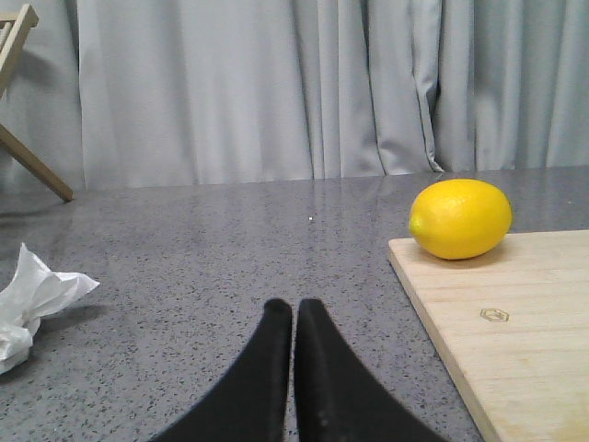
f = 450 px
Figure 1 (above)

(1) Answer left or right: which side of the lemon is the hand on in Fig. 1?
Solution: left
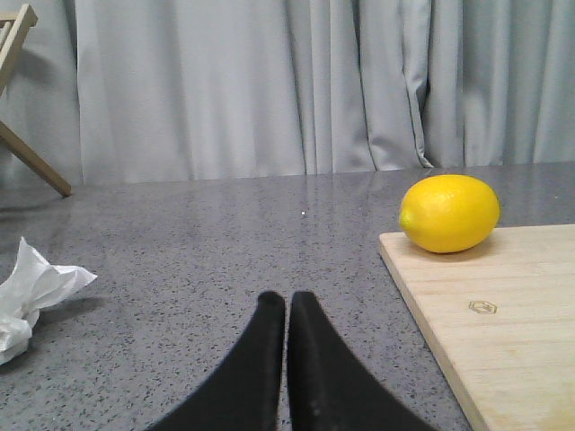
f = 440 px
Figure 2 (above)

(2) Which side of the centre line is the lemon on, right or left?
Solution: right
